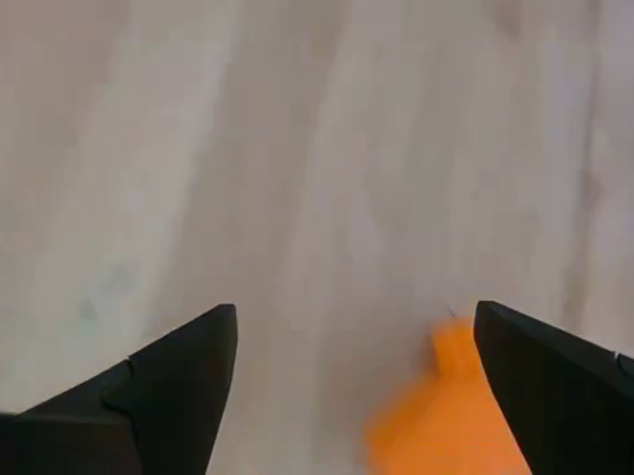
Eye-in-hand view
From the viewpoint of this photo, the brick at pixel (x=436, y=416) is 18.3 cm away.
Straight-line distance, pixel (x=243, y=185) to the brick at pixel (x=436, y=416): 13.0 cm.
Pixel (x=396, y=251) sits 19.3 cm from the camera.
